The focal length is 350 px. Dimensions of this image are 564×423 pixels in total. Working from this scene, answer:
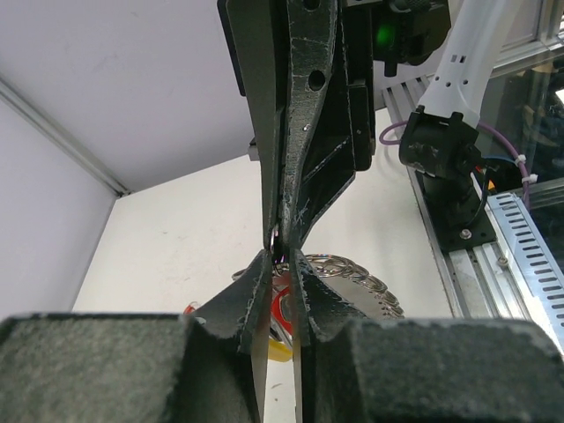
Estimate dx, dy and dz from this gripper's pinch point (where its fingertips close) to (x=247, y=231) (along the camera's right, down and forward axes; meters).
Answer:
(-0.065, 0.012, 0.489)

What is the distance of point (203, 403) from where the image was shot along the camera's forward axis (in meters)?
0.04

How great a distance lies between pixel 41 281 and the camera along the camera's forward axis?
0.69m

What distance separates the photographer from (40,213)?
0.73 meters

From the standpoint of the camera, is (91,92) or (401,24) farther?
(91,92)

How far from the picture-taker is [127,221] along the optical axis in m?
0.82

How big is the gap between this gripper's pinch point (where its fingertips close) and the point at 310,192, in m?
0.04

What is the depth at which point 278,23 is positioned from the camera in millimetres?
156

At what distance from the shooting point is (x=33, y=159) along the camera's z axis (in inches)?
29.31

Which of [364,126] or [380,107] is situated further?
[380,107]

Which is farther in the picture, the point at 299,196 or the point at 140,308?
the point at 140,308

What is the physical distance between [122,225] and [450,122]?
0.73 meters

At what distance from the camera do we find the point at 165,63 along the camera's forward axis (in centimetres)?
67.4

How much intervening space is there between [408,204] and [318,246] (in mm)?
154

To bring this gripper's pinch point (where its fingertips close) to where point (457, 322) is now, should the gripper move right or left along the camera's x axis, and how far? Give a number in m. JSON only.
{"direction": "right", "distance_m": 0.017}

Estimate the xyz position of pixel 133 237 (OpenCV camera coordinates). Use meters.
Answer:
(-0.333, 0.050, 0.770)

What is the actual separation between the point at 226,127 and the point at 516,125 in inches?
22.07

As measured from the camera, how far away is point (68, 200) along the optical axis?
0.80 meters

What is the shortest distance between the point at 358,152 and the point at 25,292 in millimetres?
736

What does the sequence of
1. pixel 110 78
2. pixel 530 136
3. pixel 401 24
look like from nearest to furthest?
pixel 401 24
pixel 530 136
pixel 110 78

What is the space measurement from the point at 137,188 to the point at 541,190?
0.91 meters

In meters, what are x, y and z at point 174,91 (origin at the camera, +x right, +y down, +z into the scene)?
(-0.227, -0.260, 0.722)

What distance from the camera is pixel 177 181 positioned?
83.3 cm

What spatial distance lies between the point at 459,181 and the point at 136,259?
24.42 inches

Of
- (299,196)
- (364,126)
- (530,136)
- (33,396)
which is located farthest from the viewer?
(530,136)

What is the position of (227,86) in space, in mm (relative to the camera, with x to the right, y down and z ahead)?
(-113, -265, 712)

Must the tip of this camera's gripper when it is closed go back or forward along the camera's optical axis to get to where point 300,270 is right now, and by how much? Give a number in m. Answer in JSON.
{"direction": "back", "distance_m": 0.033}
